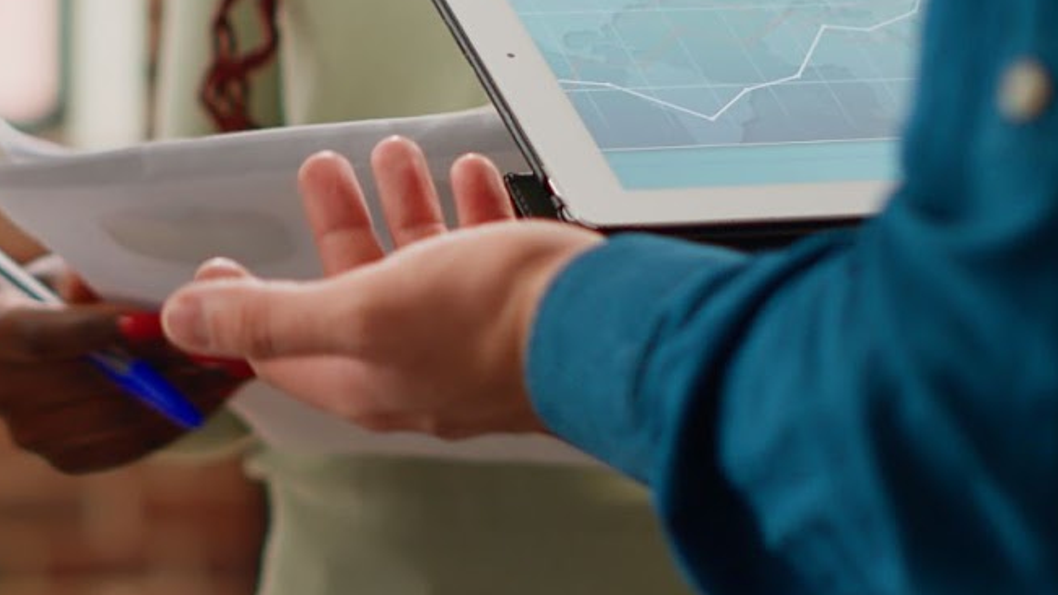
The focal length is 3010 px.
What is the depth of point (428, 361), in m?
0.889
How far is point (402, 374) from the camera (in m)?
0.896
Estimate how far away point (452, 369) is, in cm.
88.7
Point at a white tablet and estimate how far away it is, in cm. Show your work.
Pixel: (691, 44)
Edges: (436, 2), (909, 75)
Span in pixels = √((909 - 436)² + (75 - 2)²) = 479 px
True span ≈ 15.8 cm
Distance from the camera = focal length × true span / span in pixels = 3010 × 15.8 / 479 = 99.3 cm
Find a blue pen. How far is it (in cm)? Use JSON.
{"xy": [46, 295], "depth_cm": 120.0}
